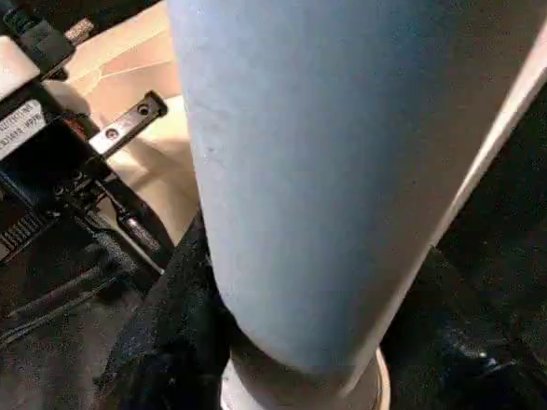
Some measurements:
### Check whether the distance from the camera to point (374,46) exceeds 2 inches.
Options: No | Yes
No

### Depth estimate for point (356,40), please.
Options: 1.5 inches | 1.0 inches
1.5 inches

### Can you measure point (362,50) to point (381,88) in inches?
0.2 inches

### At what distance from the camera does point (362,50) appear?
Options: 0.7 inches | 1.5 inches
1.5 inches

